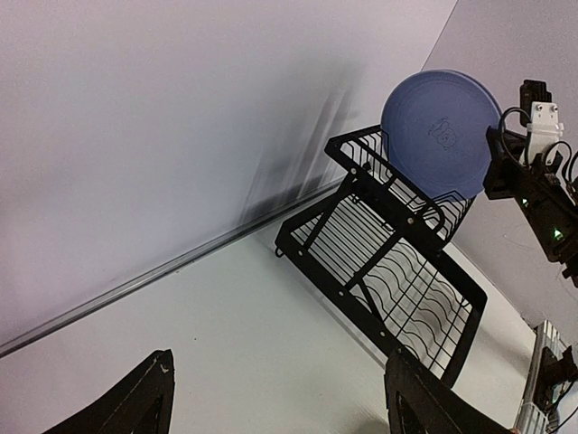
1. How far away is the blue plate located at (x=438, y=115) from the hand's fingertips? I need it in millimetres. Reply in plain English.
Measured from the fingertips, the blue plate located at (x=438, y=115) is 429 mm away.
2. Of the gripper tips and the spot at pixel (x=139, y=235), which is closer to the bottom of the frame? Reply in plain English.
The gripper tips are nearer the bottom of the frame than the spot at pixel (x=139, y=235).
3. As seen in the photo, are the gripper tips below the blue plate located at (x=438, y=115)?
Yes.
